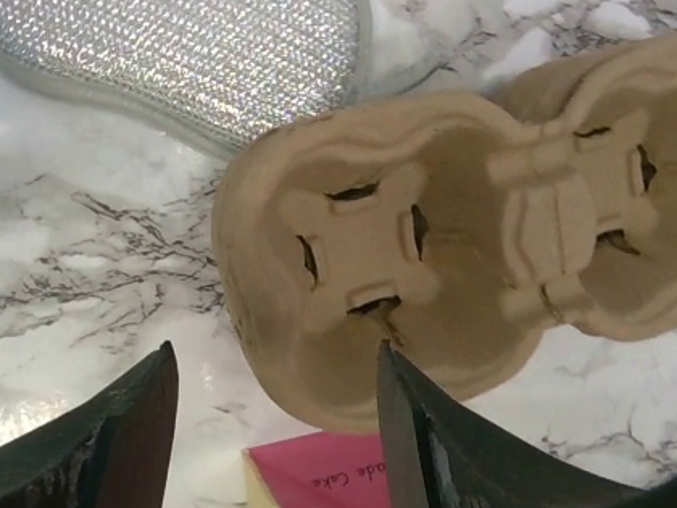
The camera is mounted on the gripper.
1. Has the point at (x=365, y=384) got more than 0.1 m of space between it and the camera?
Yes.
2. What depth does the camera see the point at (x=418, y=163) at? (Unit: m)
0.231
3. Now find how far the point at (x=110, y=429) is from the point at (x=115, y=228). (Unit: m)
0.181
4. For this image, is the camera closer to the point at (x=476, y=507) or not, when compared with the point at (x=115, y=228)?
Yes.
